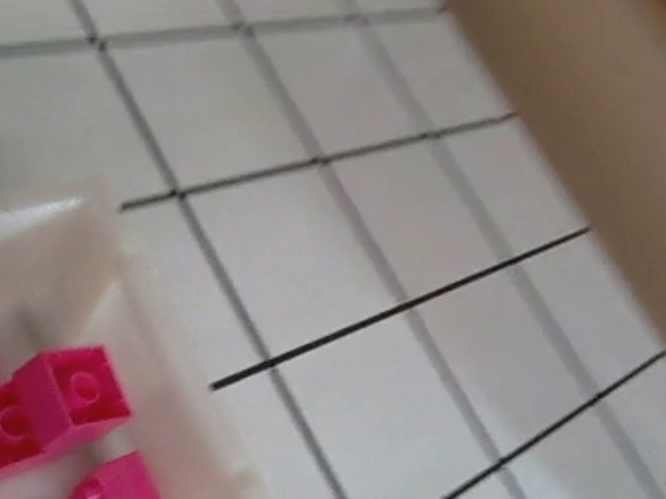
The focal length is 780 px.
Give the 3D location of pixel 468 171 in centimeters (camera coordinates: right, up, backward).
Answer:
(9.1, 5.1, -53.1)

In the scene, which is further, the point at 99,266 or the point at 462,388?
the point at 462,388

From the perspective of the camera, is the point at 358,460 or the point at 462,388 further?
the point at 462,388

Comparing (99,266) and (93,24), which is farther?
(93,24)

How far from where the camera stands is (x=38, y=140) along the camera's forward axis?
0.374 meters

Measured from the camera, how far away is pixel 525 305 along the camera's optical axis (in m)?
0.493

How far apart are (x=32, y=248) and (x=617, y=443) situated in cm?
36.1

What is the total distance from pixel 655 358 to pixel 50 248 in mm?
413

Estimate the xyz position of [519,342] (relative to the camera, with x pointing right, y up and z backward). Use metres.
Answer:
(0.113, -0.057, -0.472)

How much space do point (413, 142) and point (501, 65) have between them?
0.193 meters

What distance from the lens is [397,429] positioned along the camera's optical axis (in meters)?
0.395

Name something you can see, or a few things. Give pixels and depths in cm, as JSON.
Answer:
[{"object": "white tray", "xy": [189, 417], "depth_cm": 26.3}]

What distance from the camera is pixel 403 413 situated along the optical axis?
0.402m

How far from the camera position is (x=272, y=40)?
498 millimetres

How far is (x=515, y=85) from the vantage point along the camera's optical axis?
66.2 cm

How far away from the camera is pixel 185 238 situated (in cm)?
38.9

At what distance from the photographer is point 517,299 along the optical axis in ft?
1.611

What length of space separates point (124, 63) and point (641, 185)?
39.3 cm
